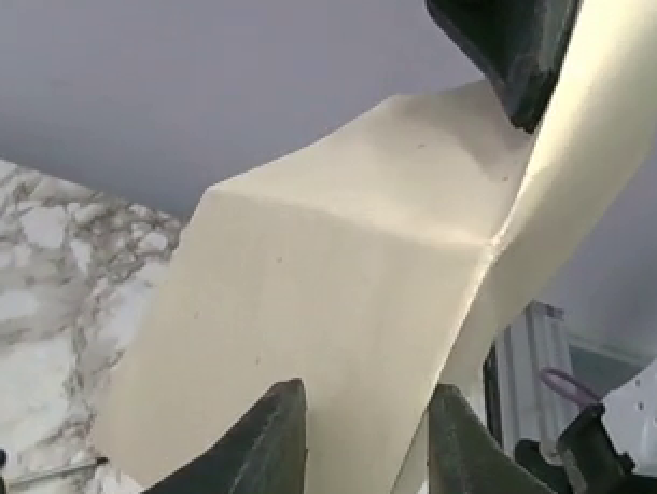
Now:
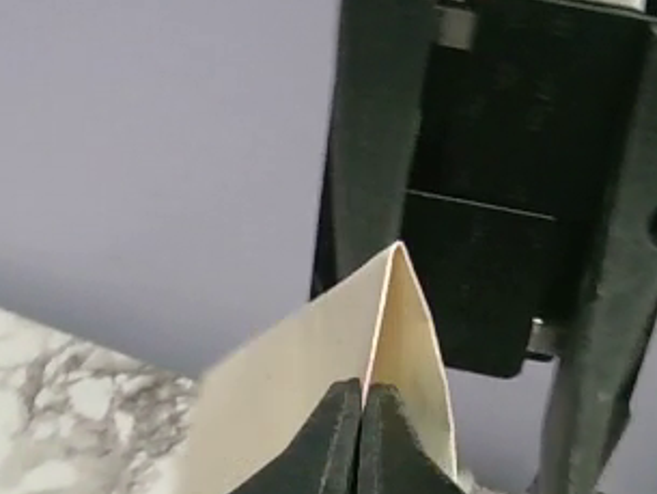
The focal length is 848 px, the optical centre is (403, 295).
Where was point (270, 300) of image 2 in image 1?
[221, 123]
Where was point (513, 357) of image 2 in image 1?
moved
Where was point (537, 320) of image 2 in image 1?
moved
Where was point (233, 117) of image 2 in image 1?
out of view
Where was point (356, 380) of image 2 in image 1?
moved
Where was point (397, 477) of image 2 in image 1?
on the gripper
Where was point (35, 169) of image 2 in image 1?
out of view
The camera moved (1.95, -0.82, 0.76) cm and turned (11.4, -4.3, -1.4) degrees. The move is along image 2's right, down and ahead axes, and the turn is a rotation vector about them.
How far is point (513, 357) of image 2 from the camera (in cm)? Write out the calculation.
Match in image 1: it moved, so can't triangulate
Depth by eye ≈ 23.0 cm
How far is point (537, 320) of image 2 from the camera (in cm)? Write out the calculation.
Match in image 1: it moved, so can't triangulate
Depth by eye ≈ 22.6 cm
